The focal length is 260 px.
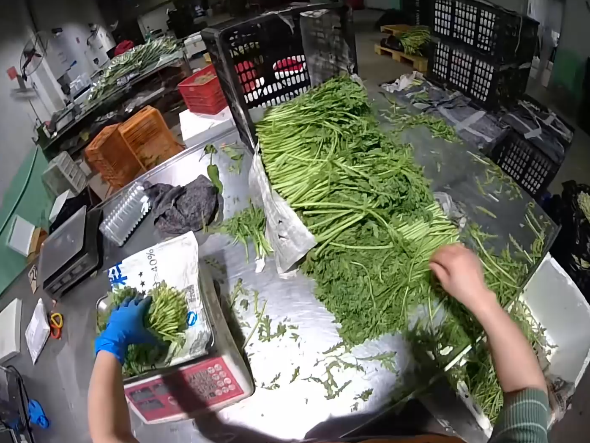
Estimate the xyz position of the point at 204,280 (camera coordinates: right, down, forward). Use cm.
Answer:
(-21.2, 13.7, 56.8)

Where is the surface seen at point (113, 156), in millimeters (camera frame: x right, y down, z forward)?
(-1868, -670, 2126)

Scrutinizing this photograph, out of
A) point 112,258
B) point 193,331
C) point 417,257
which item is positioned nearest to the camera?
point 193,331

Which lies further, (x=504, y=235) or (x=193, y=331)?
(x=504, y=235)

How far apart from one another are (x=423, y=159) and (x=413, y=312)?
0.506 meters

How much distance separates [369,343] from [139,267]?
0.556 metres

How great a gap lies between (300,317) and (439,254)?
0.325 metres

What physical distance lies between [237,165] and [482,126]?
1174 millimetres

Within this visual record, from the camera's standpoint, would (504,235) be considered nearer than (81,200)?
Yes

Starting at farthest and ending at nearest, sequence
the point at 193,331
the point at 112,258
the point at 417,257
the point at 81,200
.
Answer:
1. the point at 81,200
2. the point at 112,258
3. the point at 417,257
4. the point at 193,331

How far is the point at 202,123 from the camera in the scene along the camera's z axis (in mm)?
1929

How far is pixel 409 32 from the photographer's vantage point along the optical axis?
2965mm

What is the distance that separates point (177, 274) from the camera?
0.540 m

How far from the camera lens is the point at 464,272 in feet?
1.090

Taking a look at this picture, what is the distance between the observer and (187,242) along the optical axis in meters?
0.555

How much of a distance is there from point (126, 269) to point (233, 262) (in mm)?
288

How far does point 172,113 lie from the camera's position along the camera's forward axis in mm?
2987

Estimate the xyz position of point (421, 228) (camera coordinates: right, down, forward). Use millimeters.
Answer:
(301, 17, 567)

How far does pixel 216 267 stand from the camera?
673 mm

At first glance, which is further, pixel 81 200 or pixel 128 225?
pixel 81 200

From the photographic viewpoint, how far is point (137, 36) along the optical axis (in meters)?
6.924

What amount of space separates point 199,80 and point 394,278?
213.2cm

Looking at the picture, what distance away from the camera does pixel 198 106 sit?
201.6cm
